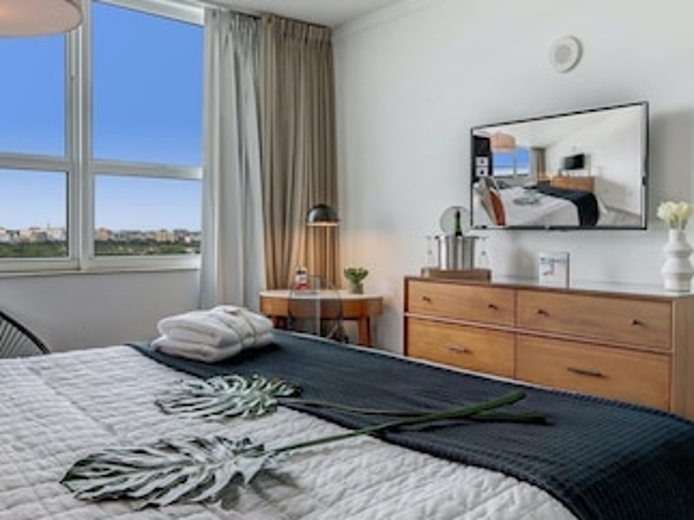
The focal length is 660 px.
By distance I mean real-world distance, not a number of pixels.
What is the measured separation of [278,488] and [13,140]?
316 centimetres

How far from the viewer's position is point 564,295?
9.11 ft

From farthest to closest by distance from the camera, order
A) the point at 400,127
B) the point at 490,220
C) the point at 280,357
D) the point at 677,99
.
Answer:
the point at 400,127 > the point at 490,220 > the point at 677,99 > the point at 280,357

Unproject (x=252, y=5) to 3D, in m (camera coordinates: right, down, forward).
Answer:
(-0.60, -1.63, 4.16)

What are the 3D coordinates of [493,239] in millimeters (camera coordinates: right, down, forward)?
(822, -119, 3668)

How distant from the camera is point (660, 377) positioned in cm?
248

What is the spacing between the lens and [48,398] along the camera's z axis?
1835mm

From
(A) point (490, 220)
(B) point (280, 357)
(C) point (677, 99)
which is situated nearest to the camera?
(B) point (280, 357)

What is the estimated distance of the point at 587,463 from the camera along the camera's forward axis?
126cm

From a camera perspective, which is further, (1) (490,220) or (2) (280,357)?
(1) (490,220)

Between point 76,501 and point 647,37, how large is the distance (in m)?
2.93

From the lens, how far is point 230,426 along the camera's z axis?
160 cm

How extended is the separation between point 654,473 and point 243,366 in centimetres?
134

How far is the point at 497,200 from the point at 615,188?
682mm

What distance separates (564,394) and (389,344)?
2.54 metres

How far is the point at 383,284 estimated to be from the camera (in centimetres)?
435

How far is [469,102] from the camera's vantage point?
376cm

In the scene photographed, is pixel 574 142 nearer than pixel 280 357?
No

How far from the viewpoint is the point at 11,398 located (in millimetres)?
1839

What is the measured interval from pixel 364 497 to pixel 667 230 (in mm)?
2292

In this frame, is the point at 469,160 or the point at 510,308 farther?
the point at 469,160

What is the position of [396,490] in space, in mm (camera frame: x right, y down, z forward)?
(89, 407, 1181)

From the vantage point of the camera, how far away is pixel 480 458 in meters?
1.28
